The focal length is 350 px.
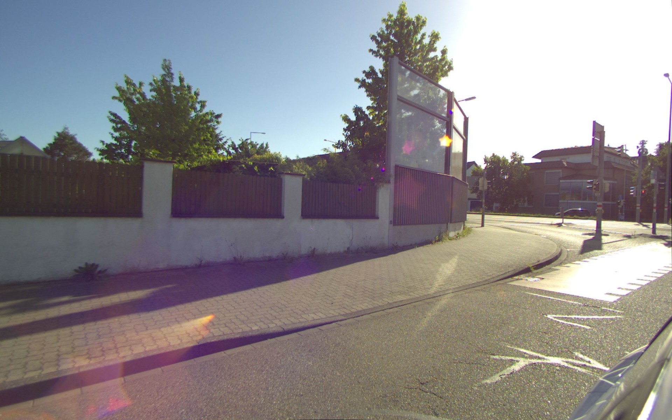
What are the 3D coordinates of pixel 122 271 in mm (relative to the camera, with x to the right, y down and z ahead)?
(-3714, 1117, 6169)

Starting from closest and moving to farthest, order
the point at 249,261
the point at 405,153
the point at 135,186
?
the point at 135,186 → the point at 249,261 → the point at 405,153

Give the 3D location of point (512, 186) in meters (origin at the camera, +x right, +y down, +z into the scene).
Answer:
(30.63, -3.15, 58.73)

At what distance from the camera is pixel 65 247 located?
5.69 m

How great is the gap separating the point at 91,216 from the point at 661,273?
11.7 m

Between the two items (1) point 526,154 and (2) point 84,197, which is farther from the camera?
(1) point 526,154

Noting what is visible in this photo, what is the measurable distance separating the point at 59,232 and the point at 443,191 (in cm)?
1095

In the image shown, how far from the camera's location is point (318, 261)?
26.3 feet

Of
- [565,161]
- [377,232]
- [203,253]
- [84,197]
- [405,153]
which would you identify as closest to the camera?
[84,197]

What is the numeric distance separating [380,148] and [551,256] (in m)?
6.22

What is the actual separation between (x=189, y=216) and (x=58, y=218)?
2.04m

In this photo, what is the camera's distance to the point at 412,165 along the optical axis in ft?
36.9

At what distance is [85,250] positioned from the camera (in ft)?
19.2

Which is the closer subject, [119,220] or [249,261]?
[119,220]

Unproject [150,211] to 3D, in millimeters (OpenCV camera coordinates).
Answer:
(-3354, 102, 6425)

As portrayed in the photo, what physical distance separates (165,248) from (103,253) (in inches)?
38.4

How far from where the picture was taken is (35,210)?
18.1ft

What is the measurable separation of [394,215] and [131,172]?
6925 millimetres

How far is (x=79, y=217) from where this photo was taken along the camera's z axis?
19.0 feet

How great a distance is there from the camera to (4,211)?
5248mm

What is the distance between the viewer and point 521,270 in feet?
26.6

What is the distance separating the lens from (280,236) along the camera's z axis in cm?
811

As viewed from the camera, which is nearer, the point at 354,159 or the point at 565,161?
the point at 354,159
